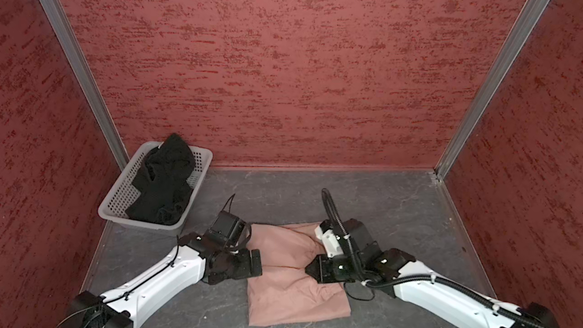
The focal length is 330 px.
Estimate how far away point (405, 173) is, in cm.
124.2
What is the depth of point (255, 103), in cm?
104.8
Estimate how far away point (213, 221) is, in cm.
109.8
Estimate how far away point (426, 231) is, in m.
1.081
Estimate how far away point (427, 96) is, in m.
1.031
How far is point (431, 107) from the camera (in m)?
1.067
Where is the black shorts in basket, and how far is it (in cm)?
(170, 163), 113.0 cm
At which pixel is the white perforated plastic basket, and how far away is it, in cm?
(201, 156), 116.7 cm
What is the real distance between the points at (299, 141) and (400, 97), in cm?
35.3
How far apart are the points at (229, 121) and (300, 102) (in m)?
0.246
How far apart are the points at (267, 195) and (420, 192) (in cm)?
55.0
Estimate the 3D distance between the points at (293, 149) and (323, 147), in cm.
10.7
